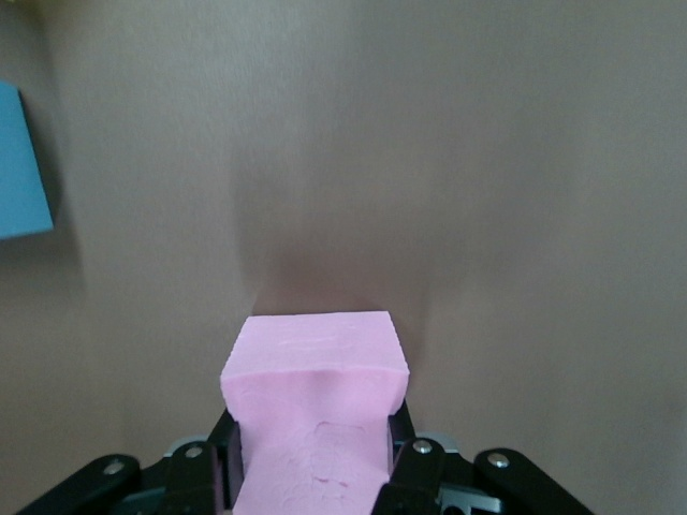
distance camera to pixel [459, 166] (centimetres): 17.7
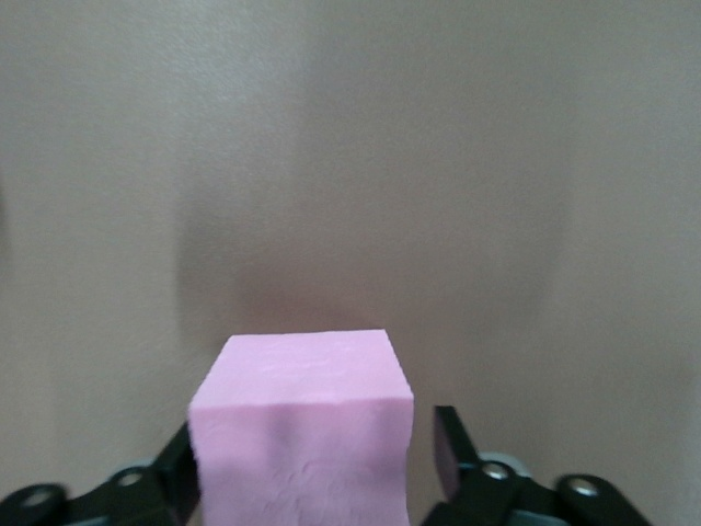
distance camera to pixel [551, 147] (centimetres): 17.0
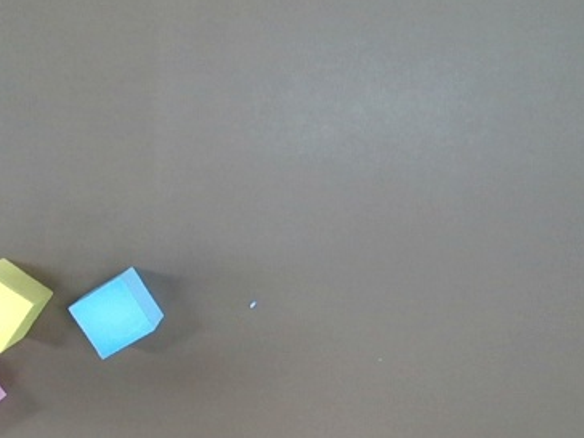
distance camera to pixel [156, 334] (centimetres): 63.4
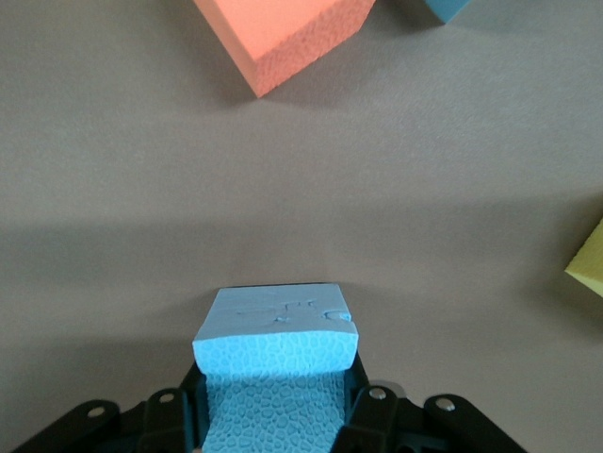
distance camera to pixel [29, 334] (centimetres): 18.7
